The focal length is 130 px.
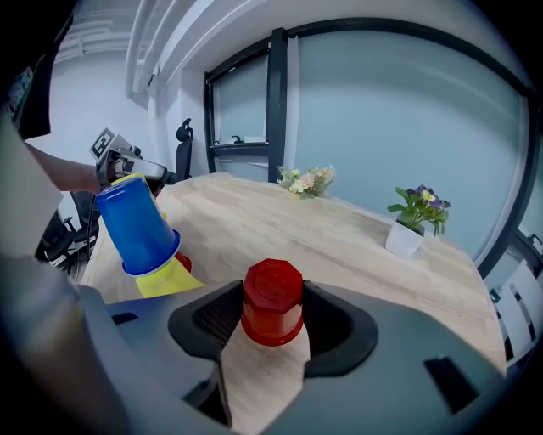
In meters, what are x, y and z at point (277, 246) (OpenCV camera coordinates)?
(0.008, 0.053, 0.235)

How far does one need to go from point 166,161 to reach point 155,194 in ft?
6.101

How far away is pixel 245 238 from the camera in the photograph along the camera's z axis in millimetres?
255

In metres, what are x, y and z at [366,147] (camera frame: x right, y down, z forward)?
(0.514, -0.389, 0.558)

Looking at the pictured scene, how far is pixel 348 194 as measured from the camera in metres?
0.730

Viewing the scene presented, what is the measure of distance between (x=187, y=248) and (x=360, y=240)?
0.362 meters

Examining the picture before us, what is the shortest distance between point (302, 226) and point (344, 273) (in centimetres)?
13.9

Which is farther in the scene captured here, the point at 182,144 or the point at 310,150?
the point at 182,144

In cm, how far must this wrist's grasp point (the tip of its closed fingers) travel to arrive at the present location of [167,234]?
10.6

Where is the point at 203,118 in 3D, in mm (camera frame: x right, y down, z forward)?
(-738, -1062, 1060)

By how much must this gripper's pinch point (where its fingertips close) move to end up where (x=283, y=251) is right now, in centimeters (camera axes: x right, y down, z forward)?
(2.7, 0.7, 11.8)

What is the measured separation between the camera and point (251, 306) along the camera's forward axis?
0.089 meters

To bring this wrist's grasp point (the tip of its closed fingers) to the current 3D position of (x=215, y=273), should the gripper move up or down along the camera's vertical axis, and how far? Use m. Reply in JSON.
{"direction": "down", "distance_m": 0.033}

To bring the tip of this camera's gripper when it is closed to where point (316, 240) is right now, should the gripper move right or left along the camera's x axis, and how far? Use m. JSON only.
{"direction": "right", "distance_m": 0.096}

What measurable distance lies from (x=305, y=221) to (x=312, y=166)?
24.82 inches

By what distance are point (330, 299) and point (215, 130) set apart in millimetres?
1616

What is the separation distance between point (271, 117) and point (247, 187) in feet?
1.808

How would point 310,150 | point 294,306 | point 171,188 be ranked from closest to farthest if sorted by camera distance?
1. point 294,306
2. point 171,188
3. point 310,150

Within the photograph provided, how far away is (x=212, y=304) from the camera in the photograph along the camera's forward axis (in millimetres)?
67

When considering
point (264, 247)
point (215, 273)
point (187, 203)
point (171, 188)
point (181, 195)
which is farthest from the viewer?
point (171, 188)

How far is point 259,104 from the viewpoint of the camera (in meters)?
0.790

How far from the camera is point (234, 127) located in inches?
40.65

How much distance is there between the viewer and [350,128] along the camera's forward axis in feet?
1.846

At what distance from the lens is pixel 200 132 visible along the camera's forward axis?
1109 millimetres

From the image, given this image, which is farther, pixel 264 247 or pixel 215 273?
pixel 264 247

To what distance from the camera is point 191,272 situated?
6.97 inches

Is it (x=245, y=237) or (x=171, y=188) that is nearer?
(x=245, y=237)
